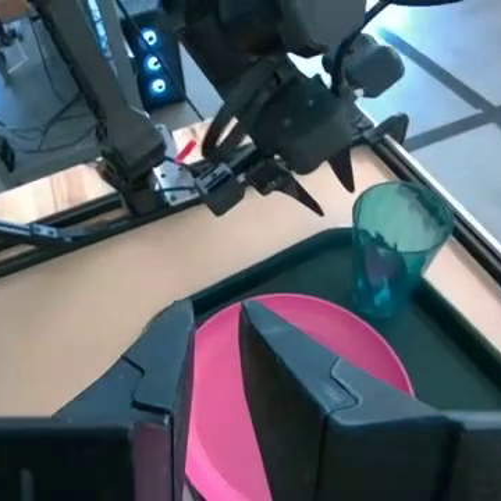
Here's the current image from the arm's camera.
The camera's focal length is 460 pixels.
How far does the cup extend at its longest? Use a full sentence. Answer: The longest measurement of the cup is around 0.143 m.
